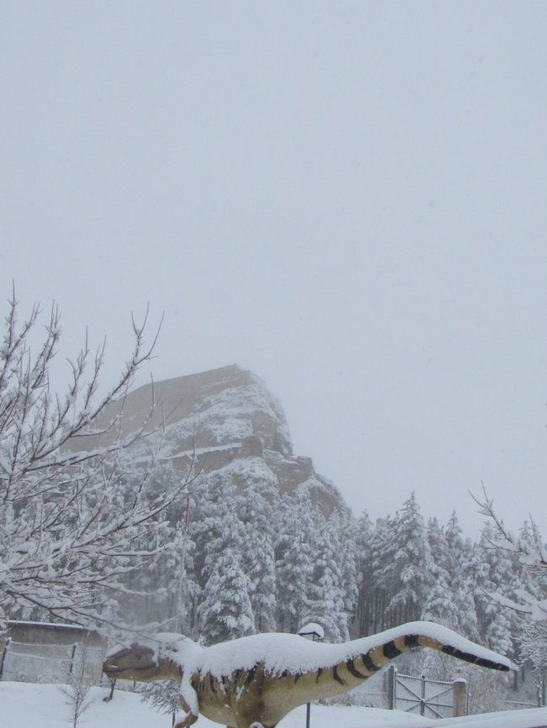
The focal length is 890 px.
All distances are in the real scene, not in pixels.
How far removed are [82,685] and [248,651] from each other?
2108 cm

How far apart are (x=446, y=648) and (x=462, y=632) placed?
43.3m

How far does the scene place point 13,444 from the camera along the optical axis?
35.8 feet

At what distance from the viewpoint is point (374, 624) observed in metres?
62.7

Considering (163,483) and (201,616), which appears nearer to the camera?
(201,616)

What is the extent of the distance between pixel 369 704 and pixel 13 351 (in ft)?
97.8

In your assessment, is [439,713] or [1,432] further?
[439,713]

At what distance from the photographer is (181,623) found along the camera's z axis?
114 feet

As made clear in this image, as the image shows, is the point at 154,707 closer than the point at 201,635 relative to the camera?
Yes

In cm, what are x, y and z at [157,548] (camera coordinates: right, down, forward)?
(-142, 229, 1095)

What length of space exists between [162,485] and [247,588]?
9.16 m

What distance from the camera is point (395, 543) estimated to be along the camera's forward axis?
195 ft

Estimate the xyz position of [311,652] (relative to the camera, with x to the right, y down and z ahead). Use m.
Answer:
(0.48, 3.64, 11.07)

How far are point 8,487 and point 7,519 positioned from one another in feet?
2.47

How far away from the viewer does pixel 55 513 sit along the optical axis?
10.5 metres

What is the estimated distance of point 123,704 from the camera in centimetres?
3297

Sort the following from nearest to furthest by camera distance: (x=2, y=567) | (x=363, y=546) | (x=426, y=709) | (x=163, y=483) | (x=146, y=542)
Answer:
1. (x=2, y=567)
2. (x=146, y=542)
3. (x=426, y=709)
4. (x=163, y=483)
5. (x=363, y=546)

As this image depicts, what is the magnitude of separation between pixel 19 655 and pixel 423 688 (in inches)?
630

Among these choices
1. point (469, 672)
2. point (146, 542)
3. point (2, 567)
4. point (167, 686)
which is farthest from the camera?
point (469, 672)

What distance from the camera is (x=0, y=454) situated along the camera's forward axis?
408 inches

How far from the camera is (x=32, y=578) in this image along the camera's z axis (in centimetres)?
984

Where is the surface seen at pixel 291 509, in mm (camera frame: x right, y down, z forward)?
(1250, 10069, 60703)

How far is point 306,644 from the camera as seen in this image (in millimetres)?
11413
